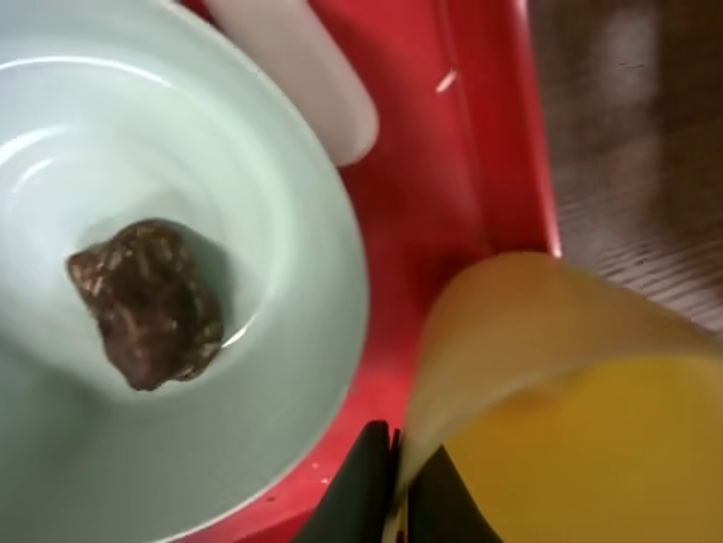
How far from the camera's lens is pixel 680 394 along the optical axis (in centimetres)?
11.8

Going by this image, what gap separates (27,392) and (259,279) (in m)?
0.066

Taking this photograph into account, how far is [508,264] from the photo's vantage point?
0.438ft

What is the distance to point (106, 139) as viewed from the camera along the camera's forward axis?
12.1 centimetres

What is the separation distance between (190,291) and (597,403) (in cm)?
11.8

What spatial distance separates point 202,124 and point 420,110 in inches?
2.22

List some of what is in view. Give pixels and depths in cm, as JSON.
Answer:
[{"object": "light teal bowl", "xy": [267, 227], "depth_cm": 13.5}, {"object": "small yellow cup", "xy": [628, 423], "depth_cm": 12.9}]

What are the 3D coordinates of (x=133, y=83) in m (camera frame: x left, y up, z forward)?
(0.052, 0.043, 0.117)

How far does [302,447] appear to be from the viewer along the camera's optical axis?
0.373ft

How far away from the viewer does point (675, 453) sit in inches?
4.61

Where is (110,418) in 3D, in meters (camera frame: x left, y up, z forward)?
(0.069, -0.041, 0.141)

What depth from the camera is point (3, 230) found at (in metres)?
0.126

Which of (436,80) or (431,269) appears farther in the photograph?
(431,269)

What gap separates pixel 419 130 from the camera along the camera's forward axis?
0.135m

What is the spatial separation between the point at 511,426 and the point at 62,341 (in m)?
0.130

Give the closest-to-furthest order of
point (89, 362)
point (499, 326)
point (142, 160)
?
point (499, 326)
point (142, 160)
point (89, 362)

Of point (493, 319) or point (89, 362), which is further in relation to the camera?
point (89, 362)

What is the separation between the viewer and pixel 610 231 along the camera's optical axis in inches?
6.37
